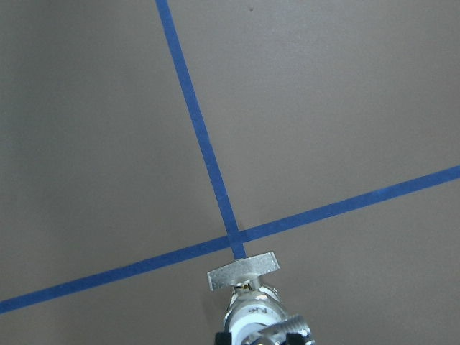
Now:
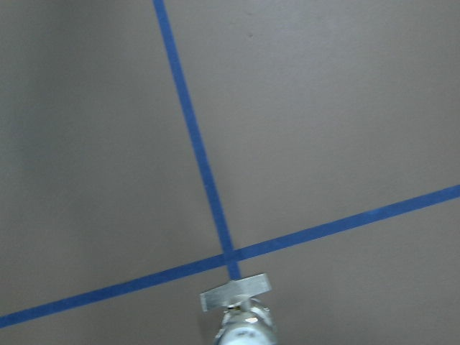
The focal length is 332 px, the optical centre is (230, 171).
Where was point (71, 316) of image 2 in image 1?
[69, 302]
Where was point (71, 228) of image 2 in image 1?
[68, 211]
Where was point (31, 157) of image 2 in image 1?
[24, 137]
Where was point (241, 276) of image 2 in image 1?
[247, 256]
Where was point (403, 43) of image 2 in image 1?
[411, 18]
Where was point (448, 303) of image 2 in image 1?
[456, 282]
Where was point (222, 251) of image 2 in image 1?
[226, 233]
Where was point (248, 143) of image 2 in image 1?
[252, 121]
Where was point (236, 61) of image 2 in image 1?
[239, 36]
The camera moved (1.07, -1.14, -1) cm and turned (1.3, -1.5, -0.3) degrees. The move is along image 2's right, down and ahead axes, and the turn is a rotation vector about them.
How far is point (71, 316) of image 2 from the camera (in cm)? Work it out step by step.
Match in image 1: (69, 302)
Lens distortion: small
Corrected for the turn = (69, 302) rotated by (-1.3, 1.5, 0.3) degrees = (77, 308)
Parallax in y = 308 − 316 = -8 px, too small to triangulate
Estimated depth ≈ 29.2 cm
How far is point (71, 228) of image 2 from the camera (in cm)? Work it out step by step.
Match in image 1: (68, 211)
Lens distortion: small
Corrected for the turn = (68, 211) rotated by (-1.3, 1.5, 0.3) degrees = (78, 217)
Parallax in y = 217 − 228 = -11 px
Pixels from centre = 217 − 171 = 46 px
Depth = (focal length × move down − pixels from centre × move ahead) / parallax = (332 × (-1.14) − 46 × (-1)) / (-11) = (-378.48 − (-46)) / (-11) = -332.48 / (-11) = 30.2 cm
